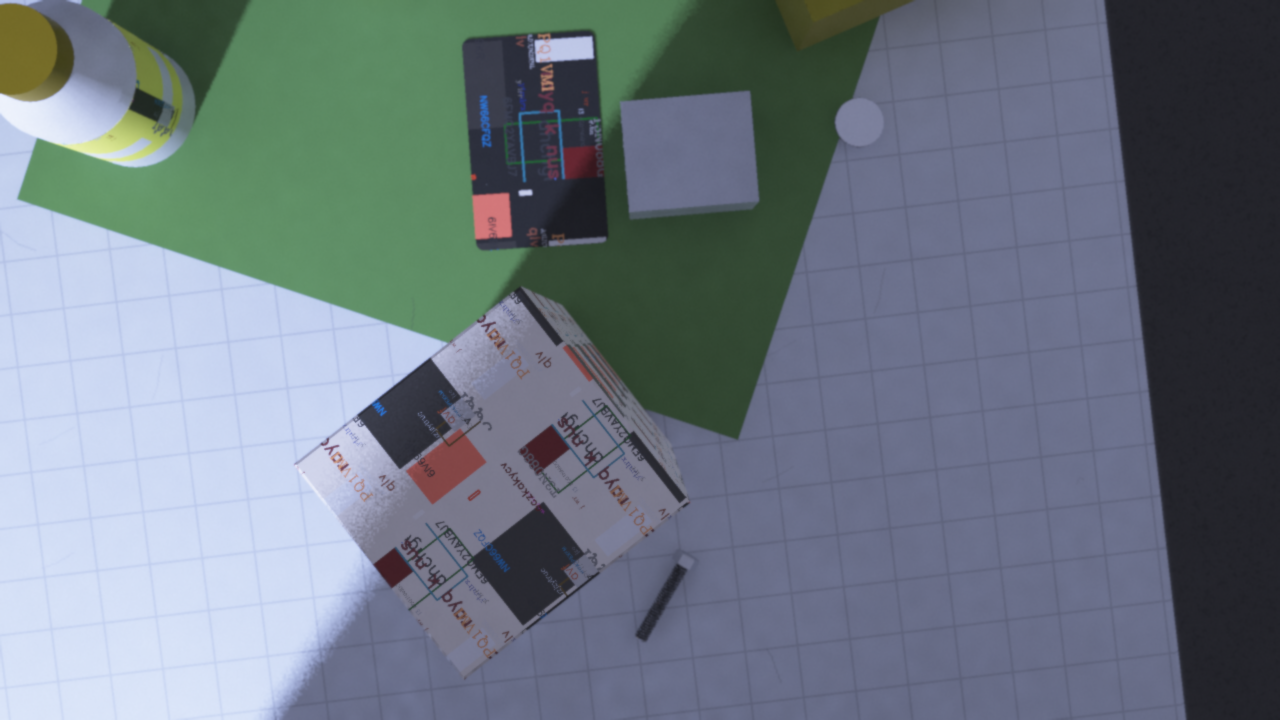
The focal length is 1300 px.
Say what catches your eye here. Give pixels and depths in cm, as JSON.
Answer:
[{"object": "card", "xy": [535, 140], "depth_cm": 52.7}, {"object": "bolt", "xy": [666, 592], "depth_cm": 52.5}]

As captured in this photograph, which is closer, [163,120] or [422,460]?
[422,460]

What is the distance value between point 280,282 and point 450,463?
0.728 ft

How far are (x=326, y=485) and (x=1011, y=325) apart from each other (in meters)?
0.307

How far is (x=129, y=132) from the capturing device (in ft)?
1.574

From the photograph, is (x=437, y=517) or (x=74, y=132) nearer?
(x=437, y=517)

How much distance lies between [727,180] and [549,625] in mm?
194

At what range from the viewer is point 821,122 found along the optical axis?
52.9cm

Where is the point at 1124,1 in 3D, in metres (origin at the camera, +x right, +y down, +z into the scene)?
(0.423, -0.313, 1.134)

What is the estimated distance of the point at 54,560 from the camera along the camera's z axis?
532mm

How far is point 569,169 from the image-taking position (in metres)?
0.528

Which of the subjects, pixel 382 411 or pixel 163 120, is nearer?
pixel 382 411

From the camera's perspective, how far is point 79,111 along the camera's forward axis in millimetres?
447

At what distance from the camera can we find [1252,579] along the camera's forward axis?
3.749ft

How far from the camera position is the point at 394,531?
0.338m

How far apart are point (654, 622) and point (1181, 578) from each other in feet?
2.559

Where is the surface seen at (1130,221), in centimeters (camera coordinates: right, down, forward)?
(43.0, -12.1, 113.7)

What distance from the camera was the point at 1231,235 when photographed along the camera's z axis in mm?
1138
